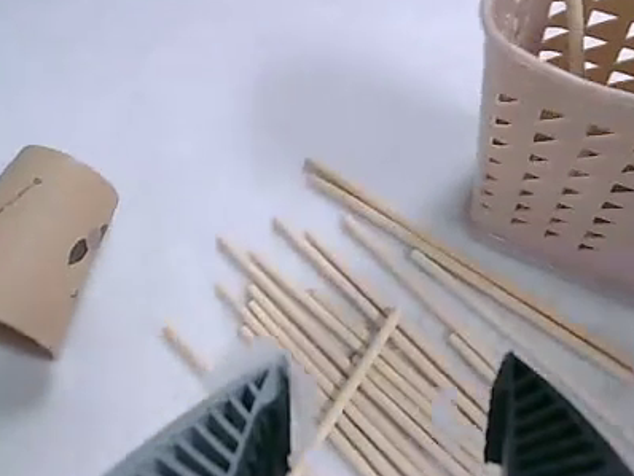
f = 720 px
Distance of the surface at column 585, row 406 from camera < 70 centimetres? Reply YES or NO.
YES
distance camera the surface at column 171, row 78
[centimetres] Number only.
41.3
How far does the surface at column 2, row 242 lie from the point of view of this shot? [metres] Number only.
0.315
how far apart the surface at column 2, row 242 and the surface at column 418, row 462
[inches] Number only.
8.1
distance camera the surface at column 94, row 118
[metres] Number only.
0.410
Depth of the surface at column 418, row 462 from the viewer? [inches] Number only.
12.3
